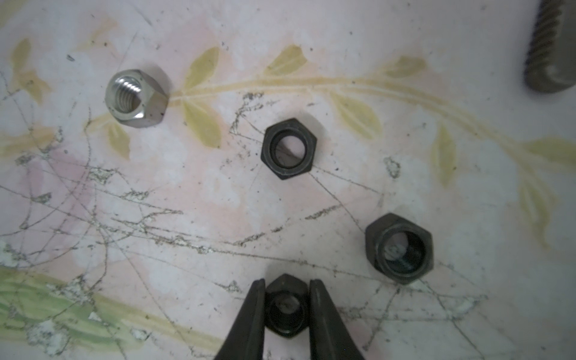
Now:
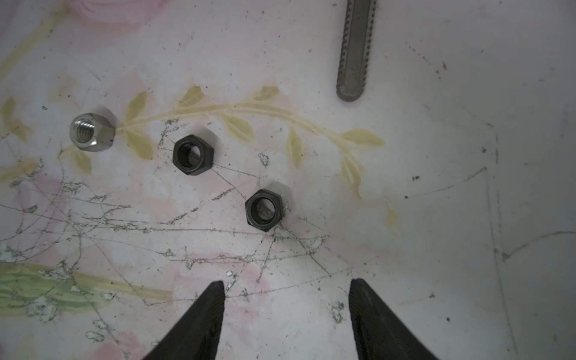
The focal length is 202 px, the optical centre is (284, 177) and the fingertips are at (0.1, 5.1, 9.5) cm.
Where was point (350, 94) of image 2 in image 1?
[562, 80]
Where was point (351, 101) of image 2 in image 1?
[547, 93]
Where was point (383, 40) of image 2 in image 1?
out of view
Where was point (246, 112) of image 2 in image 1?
[371, 92]
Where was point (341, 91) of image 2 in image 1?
[548, 73]
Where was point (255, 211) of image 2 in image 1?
[382, 248]
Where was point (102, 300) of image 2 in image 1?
[131, 339]
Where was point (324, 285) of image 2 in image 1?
out of view
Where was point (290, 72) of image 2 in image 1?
[448, 38]
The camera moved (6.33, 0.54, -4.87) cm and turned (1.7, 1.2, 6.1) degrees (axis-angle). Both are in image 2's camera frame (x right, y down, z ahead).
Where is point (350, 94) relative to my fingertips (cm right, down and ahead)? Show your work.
In image 1: (562, 80)
Lens distortion: small
Corrected for the turn = (562, 80) rotated by (-1.7, -1.2, -6.1) degrees = (535, 62)
Disparity in x = 535 - 350 = 185 px
Pixels from centre = 535 - 284 = 251 px
Depth = (focal length × move right - pixels from centre × move ahead) / disparity = (202 × 6.33 - 251 × (-4.87)) / 185 = (1278.66 - (-1222.37)) / 185 = 2501.03 / 185 = 13.5 cm
Right of the camera ≈ 4.4 cm
Down from the camera ≈ -5.2 cm
Offset = (right, down, depth) - fingertips = (4.4, -5.2, 13.5) - (0.1, 5.1, 9.5) = (4.3, -10.3, 4.0) cm
Between the fingers? no
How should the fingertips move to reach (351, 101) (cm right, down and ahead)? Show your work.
In image 1: (547, 93)
Lens distortion: small
Corrected for the turn = (547, 93) rotated by (-1.7, -1.2, -6.1) degrees = (523, 76)
Disparity in x = 523 - 351 = 172 px
Pixels from centre = 523 - 284 = 239 px
Depth = (focal length × move right - pixels from centre × move ahead) / disparity = (202 × 6.33 - 239 × (-4.87)) / 172 = (1278.66 - (-1163.93)) / 172 = 2442.59 / 172 = 14.2 cm
Right of the camera ≈ 4.7 cm
Down from the camera ≈ -5.0 cm
Offset = (right, down, depth) - fingertips = (4.7, -5.0, 14.2) - (0.1, 5.1, 9.5) = (4.6, -10.1, 4.7) cm
Between the fingers? no
